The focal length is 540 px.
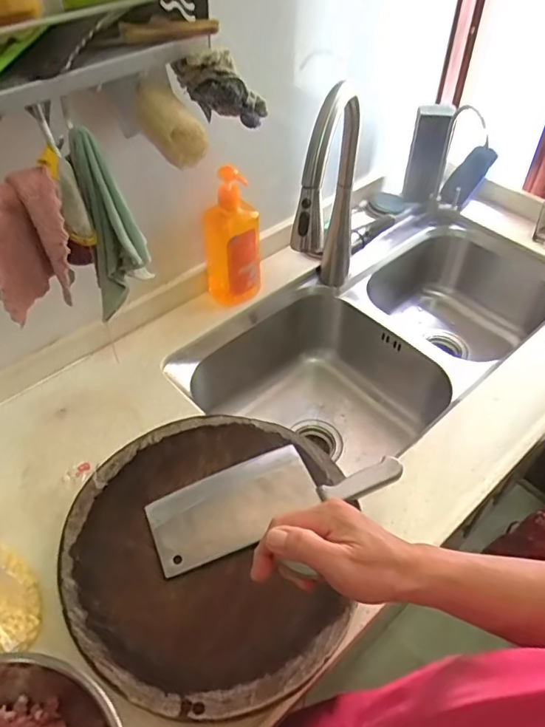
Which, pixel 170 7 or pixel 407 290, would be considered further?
pixel 407 290

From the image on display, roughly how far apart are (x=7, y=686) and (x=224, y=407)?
0.715 meters

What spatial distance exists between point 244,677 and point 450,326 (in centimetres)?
93.9

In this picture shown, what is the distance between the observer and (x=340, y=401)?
118.0 cm

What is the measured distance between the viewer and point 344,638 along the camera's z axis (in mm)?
586

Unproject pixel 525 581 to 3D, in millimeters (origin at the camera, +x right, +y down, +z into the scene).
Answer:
(190, 164, 405)

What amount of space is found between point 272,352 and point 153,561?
61.1 centimetres

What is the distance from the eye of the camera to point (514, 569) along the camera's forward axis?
41.6cm

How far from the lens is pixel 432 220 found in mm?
1238

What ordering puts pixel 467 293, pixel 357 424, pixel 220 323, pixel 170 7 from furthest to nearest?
pixel 467 293 → pixel 357 424 → pixel 220 323 → pixel 170 7

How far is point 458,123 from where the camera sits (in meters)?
1.163

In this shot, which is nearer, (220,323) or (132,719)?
(132,719)

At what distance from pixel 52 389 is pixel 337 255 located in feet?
1.929

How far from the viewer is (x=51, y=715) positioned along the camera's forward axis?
0.556 metres

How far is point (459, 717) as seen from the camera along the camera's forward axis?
0.337 meters

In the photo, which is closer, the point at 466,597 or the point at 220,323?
the point at 466,597

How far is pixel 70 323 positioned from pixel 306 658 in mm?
583

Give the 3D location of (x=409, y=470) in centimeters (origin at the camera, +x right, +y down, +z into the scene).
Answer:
(19.5, 15.2, 76.6)

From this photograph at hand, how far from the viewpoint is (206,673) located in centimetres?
56.5

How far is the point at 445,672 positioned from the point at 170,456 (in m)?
0.443

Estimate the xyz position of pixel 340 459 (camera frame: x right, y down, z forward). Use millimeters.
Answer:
(133, 187, 1048)

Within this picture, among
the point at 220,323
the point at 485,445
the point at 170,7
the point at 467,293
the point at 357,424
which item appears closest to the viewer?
the point at 170,7

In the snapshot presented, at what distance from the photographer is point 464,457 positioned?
786 mm
